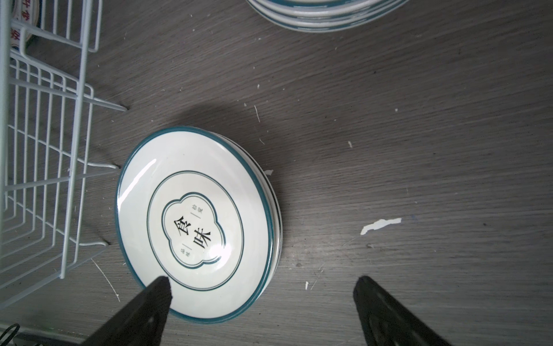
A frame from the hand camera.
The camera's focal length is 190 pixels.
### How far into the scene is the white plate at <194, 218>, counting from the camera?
It's roughly 18.7 centimetres from the lens.

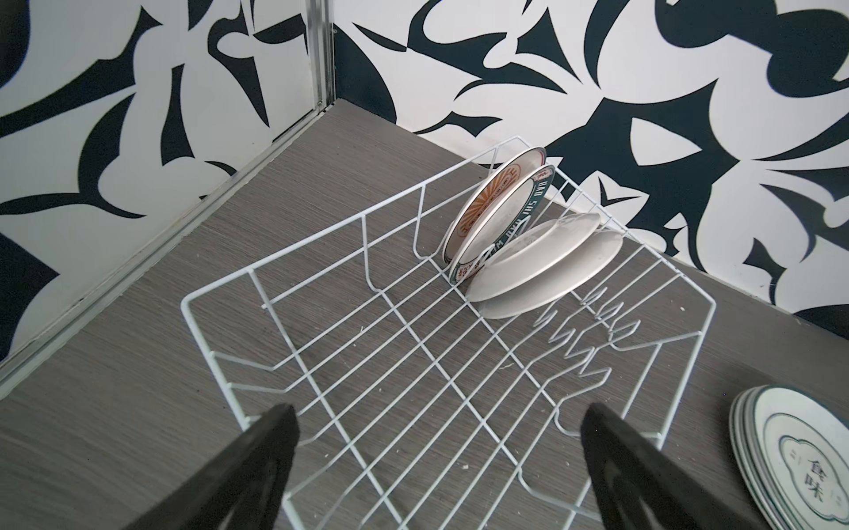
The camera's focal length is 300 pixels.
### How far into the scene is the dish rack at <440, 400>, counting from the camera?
It's roughly 33.5 centimetres from the lens.

